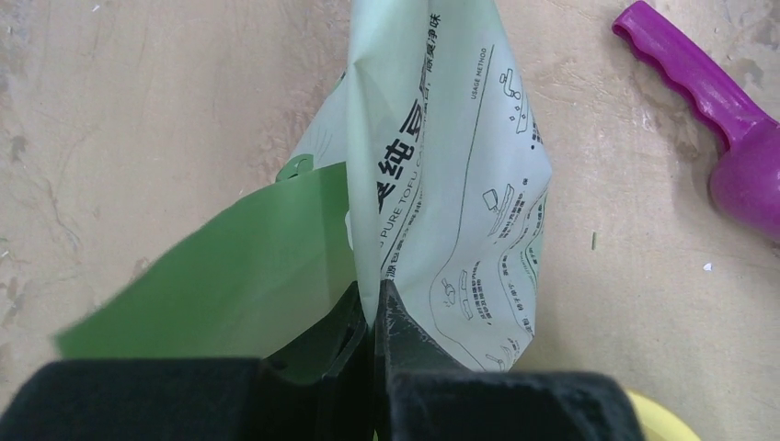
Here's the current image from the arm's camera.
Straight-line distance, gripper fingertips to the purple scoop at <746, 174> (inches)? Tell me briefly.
Measured at the fingertips, my distance to the purple scoop at <746, 174> is 9.3 inches.
